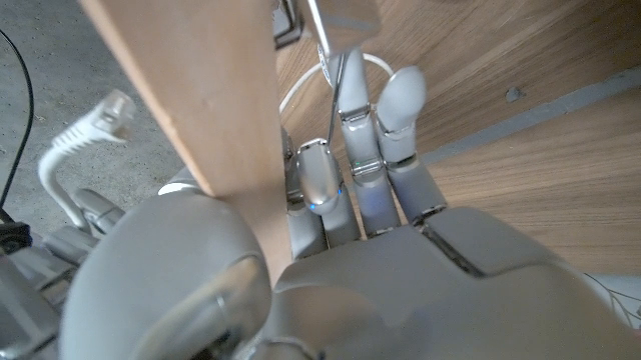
Q: Taking depth into account, what's the distance between the spot at (575, 69) and the spot at (123, 194)?
Options: 0.571m | 0.807m
A: 0.807m
Q: Depth estimate for the spot at (506, 110), please.
Options: 0.078m | 0.140m | 0.250m | 0.447m
A: 0.250m
Q: Which is nearest the camera out of the spot at (446, 186) and the spot at (540, 197)?
Options: the spot at (446, 186) | the spot at (540, 197)
A: the spot at (540, 197)
Q: Estimate depth: the spot at (293, 200).
Options: 0.273m | 0.170m | 0.106m
A: 0.106m
Q: Depth of the spot at (575, 69) from the viewer?
Options: 0.202m | 0.099m
A: 0.202m
Q: What is the true 3D distance from the spot at (540, 197) to the spot at (293, 200)?
Options: 0.205m | 0.359m
A: 0.359m
Q: So how far is the spot at (506, 110) from the spot at (446, 186)?
Options: 0.471m | 0.253m | 0.073m | 0.136m
A: 0.136m
